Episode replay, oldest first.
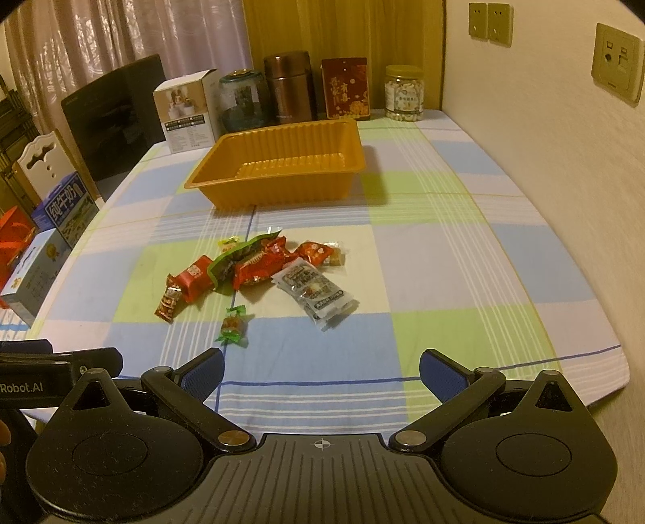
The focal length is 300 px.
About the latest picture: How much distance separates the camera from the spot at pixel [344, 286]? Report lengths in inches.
13.2

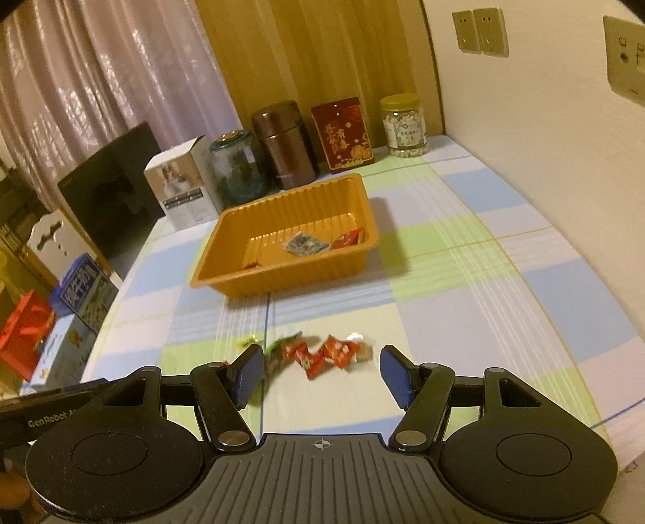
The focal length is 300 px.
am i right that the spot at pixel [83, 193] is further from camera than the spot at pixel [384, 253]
yes

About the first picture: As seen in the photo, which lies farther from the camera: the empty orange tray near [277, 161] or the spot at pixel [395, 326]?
empty orange tray near [277, 161]

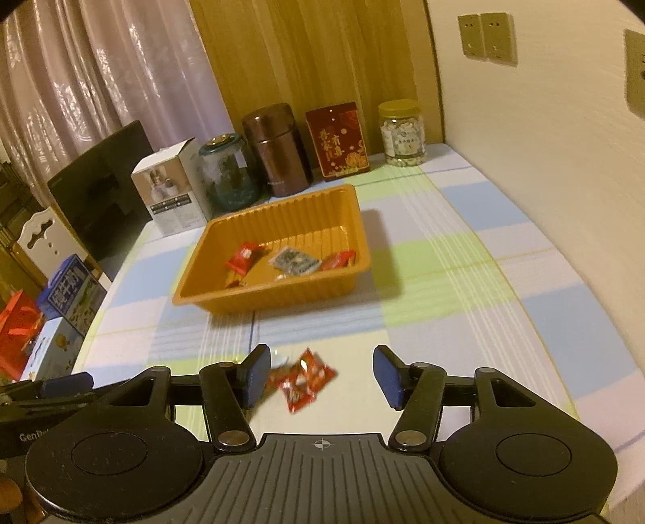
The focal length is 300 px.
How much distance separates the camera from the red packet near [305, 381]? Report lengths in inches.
12.2

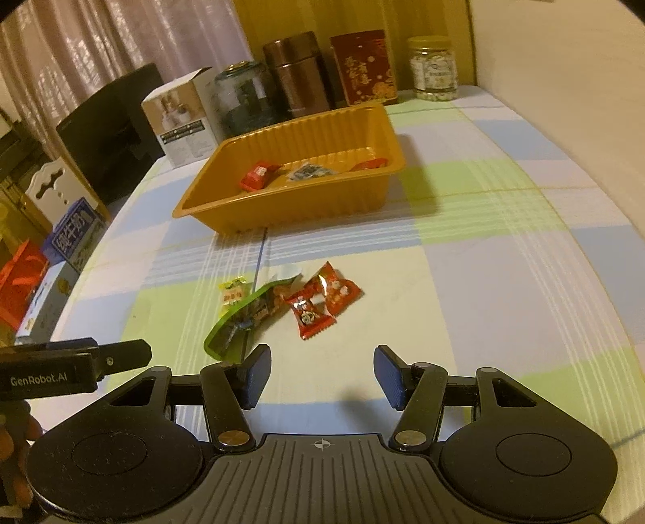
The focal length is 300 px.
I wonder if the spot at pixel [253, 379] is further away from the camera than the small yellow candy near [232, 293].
no

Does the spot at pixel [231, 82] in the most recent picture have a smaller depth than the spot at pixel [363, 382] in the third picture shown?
no

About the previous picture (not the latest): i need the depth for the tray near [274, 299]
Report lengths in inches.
15.4

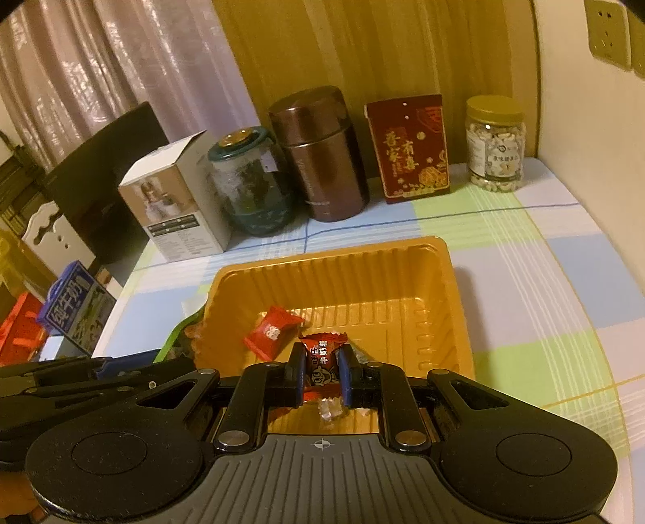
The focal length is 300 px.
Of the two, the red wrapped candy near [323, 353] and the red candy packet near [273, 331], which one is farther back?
red candy packet

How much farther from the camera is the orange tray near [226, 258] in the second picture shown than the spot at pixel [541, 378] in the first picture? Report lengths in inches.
16.8

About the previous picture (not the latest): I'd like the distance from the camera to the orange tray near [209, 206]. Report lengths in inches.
12.3

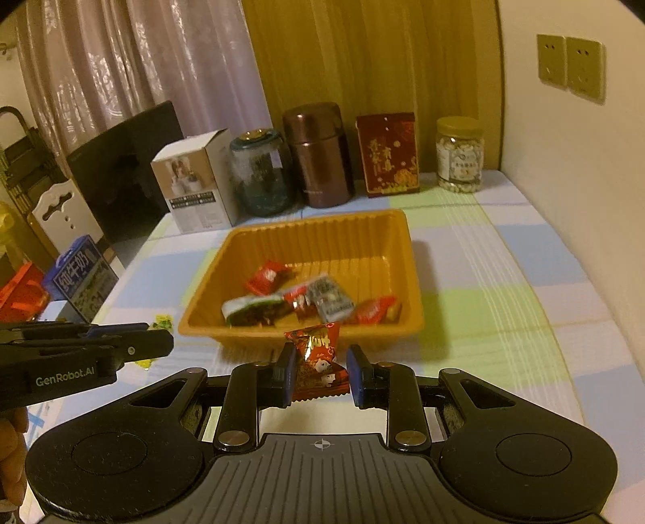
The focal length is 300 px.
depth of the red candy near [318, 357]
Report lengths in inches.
5.3

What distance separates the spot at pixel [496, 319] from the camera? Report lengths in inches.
12.6

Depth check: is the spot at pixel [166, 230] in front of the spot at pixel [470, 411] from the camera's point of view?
no

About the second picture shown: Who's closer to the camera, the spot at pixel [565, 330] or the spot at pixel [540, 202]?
spot at pixel [565, 330]

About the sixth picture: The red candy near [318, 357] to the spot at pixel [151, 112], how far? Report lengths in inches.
38.0

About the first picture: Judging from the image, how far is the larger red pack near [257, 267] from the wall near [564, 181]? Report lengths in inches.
17.8

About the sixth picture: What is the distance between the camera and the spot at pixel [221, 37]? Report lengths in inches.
39.7

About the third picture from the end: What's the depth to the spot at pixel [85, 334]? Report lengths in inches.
12.7

